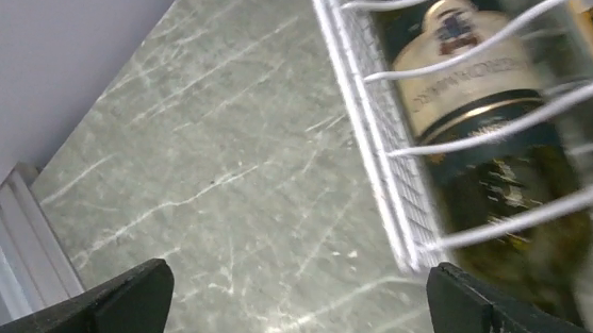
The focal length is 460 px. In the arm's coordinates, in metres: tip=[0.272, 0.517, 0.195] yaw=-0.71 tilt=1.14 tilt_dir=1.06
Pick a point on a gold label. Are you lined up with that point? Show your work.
Gold label: pixel (457, 27)
Spot straight below the gripper: (417, 298)
Gap right in the image ≈ 0.047 m
Gap up in the image ≈ 0.138 m
Image right, in the arm's axes = (cos(yaw), sin(yaw)) = (cos(-0.71), sin(-0.71)) = (0.758, -0.652)
Image up, in the arm's axes = (-sin(yaw), cos(yaw)) = (0.652, 0.758)
Move = gap right × image right + gap up × image up = 0.047 × (0.758, -0.652) + 0.138 × (0.652, 0.758) = (0.126, 0.074) m
Goal = tip + move = (0.272, 0.517) + (0.126, 0.074) = (0.398, 0.591) m
Length of the move = √(0.126² + 0.074²) = 0.146 m
Lined up (within 0.02 m)? 0.146 ≥ 0.02, so no
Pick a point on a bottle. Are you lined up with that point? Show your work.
Bottle: pixel (495, 179)
Spot straight below the gripper: (417, 298)
Gap right in the image ≈ 0.058 m
Gap up in the image ≈ 0.054 m
Image right, in the arm's axes = (cos(yaw), sin(yaw)) = (cos(-0.71), sin(-0.71)) = (0.758, -0.652)
Image up, in the arm's axes = (-sin(yaw), cos(yaw)) = (0.652, 0.758)
Move = gap right × image right + gap up × image up = 0.058 × (0.758, -0.652) + 0.054 × (0.652, 0.758) = (0.079, 0.003) m
Goal = tip + move = (0.272, 0.517) + (0.079, 0.003) = (0.351, 0.520) m
Length of the move = √(0.079² + 0.003²) = 0.079 m
Lined up (within 0.02 m)? 0.079 ≥ 0.02, so no
